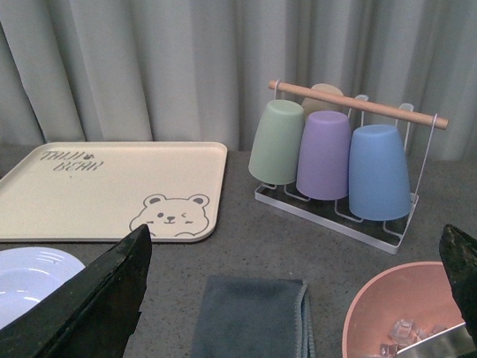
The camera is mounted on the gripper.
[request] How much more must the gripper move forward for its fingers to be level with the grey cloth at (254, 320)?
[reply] 0.160 metres
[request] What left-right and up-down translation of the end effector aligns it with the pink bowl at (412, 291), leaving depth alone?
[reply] right: 0.137 metres; down: 0.210 metres
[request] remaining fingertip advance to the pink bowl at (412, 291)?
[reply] 0.148 metres
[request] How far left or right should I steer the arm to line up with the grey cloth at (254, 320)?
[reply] left: 0.014 metres
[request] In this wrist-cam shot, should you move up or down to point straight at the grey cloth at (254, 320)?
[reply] down
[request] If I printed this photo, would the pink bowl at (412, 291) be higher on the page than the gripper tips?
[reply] no
